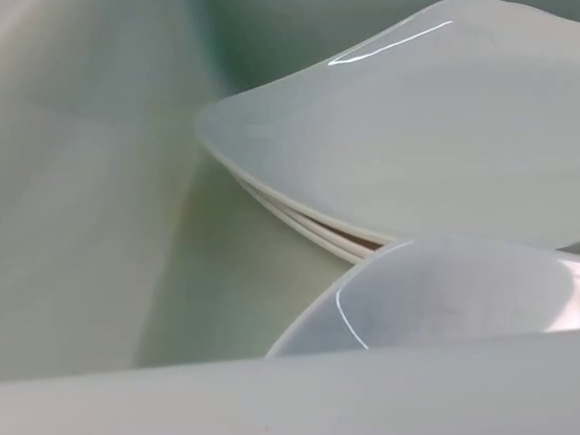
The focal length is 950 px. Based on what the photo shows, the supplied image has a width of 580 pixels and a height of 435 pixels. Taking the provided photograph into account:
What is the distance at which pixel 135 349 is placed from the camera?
384 mm

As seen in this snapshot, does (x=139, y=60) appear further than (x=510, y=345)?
Yes

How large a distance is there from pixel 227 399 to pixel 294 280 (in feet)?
0.881

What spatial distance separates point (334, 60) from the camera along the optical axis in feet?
1.713

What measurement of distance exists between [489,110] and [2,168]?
9.89 inches

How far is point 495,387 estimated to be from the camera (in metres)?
0.142

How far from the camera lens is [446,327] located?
0.975ft

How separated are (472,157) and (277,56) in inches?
8.44

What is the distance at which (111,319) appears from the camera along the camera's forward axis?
14.67 inches

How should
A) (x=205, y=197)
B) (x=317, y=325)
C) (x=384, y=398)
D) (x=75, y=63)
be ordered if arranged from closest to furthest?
(x=384, y=398)
(x=317, y=325)
(x=75, y=63)
(x=205, y=197)

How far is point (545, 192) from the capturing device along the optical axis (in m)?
0.404

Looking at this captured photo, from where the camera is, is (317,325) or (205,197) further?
(205,197)

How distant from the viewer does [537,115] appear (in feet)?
1.525

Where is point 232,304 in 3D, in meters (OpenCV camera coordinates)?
(-0.024, 0.037, 0.410)

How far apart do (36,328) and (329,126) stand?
0.650 feet

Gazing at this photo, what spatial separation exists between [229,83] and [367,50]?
0.118 m

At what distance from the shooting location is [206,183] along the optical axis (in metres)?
0.507

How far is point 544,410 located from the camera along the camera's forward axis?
0.136 meters

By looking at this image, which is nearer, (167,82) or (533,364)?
(533,364)

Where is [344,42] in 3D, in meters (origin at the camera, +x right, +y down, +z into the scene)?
(0.035, -0.112, 0.609)

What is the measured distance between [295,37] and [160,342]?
0.280 meters

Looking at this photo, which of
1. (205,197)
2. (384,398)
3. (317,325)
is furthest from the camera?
(205,197)

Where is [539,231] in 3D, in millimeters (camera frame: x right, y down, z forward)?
(100, 6, 375)
